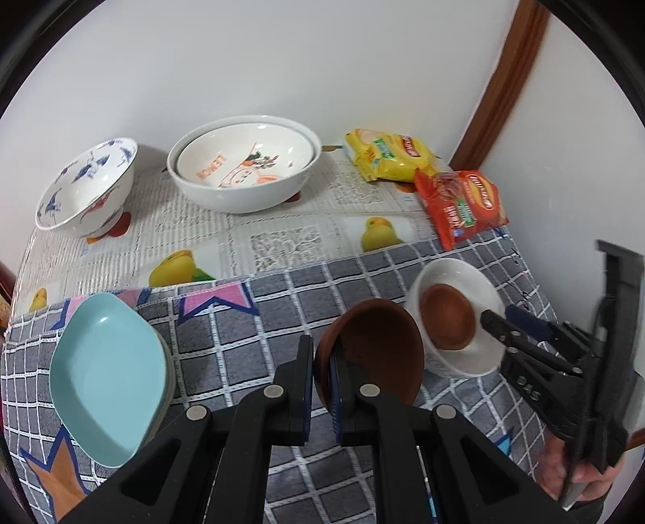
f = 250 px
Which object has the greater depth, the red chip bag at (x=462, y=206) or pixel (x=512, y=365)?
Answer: The red chip bag at (x=462, y=206).
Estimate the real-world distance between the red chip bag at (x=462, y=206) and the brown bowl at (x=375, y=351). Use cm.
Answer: 28.2 centimetres.
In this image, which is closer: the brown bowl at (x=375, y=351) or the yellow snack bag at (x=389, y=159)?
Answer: The brown bowl.
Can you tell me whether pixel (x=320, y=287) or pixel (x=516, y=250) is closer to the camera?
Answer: Pixel (x=320, y=287).
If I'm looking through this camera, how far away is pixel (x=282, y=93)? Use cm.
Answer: 30.7 centimetres.
